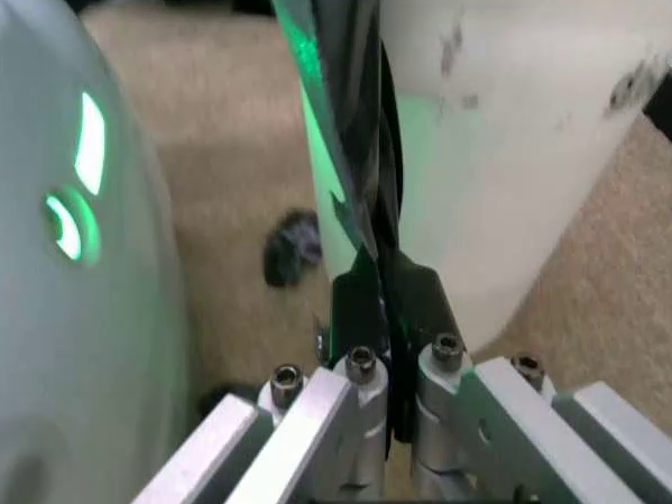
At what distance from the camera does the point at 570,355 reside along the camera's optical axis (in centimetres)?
32.9

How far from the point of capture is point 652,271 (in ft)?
1.211

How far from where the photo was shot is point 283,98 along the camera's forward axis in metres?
0.520

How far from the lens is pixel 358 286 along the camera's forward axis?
11.7 centimetres

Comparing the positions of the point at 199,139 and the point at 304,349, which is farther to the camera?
the point at 199,139

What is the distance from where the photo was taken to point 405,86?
154 mm

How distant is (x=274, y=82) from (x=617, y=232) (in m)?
0.457

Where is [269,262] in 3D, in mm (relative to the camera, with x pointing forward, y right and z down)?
(387, -70, 8)

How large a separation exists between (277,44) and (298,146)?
192 millimetres

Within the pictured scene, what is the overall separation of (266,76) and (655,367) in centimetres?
52.6

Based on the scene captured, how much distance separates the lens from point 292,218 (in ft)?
1.366

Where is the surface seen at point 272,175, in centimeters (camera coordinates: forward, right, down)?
(45.2, -7.8, -7.1)

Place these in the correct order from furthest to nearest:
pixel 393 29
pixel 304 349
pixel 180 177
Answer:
pixel 180 177 → pixel 304 349 → pixel 393 29

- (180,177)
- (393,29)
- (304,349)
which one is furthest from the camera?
(180,177)

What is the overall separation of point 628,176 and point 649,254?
87mm

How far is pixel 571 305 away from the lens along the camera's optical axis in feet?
1.167

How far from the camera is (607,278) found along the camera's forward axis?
1.207 feet

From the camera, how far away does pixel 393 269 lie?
0.401 ft

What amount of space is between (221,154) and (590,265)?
1.439 feet

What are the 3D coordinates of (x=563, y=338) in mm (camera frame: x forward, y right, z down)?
(338, 214, 61)

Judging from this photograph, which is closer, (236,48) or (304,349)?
(304,349)

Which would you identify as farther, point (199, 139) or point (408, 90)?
point (199, 139)

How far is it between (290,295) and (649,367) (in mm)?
335
